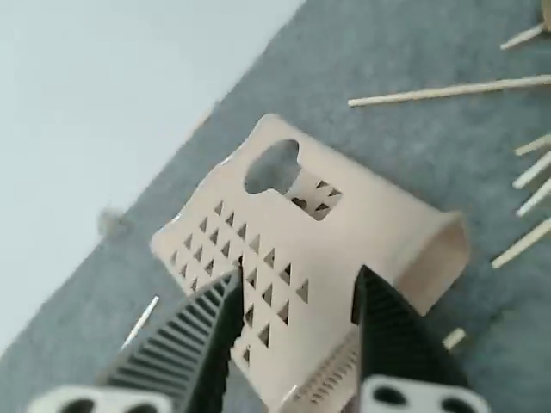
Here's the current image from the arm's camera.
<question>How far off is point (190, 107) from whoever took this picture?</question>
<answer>46.2 centimeters.</answer>
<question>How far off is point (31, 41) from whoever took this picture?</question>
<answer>37.0 centimeters.</answer>
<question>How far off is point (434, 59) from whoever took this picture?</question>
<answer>29.3 centimeters.</answer>
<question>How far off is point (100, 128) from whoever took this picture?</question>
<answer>42.8 centimeters.</answer>
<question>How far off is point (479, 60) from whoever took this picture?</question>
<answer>27.8 centimeters.</answer>
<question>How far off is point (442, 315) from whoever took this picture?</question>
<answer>22.7 centimeters.</answer>
